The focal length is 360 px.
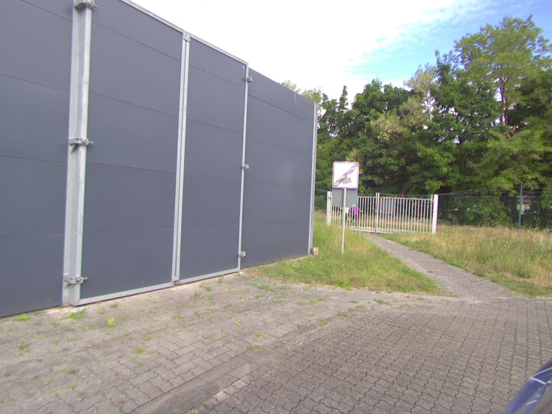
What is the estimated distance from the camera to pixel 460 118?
83.8 ft

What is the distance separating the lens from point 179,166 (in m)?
5.28

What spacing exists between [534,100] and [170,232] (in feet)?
96.5

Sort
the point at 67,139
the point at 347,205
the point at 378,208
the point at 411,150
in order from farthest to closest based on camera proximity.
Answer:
the point at 411,150
the point at 347,205
the point at 378,208
the point at 67,139

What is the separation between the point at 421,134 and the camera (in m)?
26.5

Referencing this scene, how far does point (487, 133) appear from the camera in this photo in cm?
2443

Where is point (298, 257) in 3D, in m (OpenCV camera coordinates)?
(0.50, 1.13, 8.39)

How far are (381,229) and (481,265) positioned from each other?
504 inches

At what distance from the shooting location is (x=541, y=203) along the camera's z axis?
26065mm

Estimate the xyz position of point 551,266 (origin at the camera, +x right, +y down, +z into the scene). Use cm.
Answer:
(618, 128, 860)

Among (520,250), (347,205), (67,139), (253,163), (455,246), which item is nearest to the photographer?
(67,139)

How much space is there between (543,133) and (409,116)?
345 inches

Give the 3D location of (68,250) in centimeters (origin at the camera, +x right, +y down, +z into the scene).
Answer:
(-244, 50, 411)

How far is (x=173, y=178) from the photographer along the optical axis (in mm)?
5193

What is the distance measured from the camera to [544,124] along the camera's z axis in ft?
74.1

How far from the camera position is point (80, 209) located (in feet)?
13.3

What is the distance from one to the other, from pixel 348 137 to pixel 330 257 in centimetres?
3377

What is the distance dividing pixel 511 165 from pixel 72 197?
28.1 meters

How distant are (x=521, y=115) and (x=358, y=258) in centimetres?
2711

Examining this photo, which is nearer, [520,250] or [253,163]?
[253,163]

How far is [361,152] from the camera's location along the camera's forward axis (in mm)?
29781

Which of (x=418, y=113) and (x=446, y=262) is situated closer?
(x=446, y=262)

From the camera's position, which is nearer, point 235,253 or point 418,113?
point 235,253
